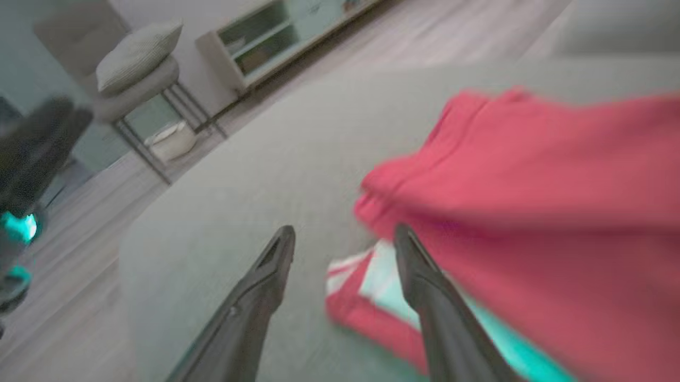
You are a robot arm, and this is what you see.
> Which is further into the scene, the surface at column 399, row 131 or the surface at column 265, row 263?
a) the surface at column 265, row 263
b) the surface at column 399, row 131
b) the surface at column 399, row 131
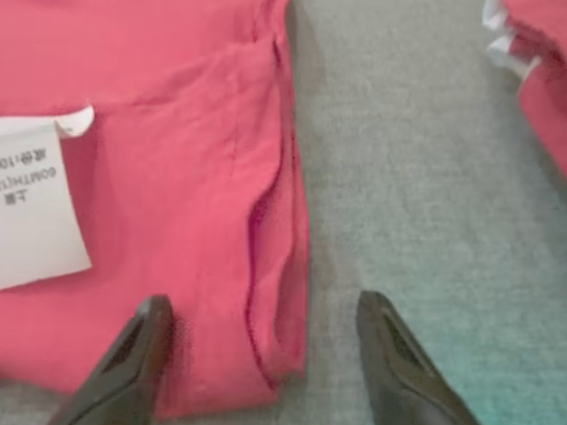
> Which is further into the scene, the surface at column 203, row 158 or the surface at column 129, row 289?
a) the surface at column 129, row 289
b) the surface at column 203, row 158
b) the surface at column 203, row 158
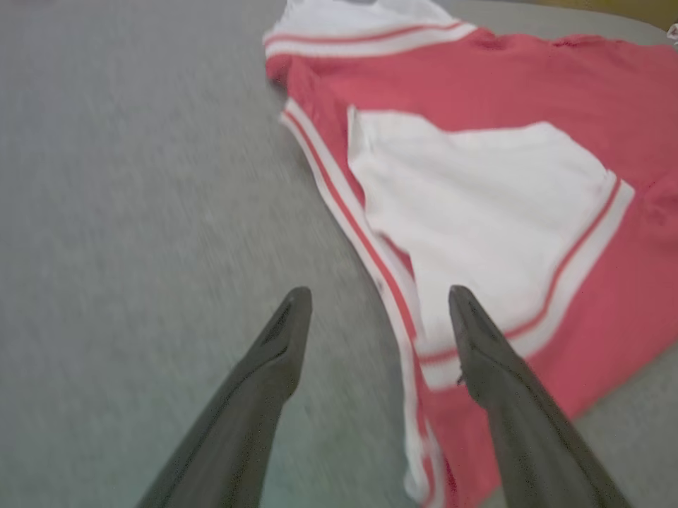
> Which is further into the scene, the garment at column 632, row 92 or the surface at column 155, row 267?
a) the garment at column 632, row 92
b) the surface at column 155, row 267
a) the garment at column 632, row 92
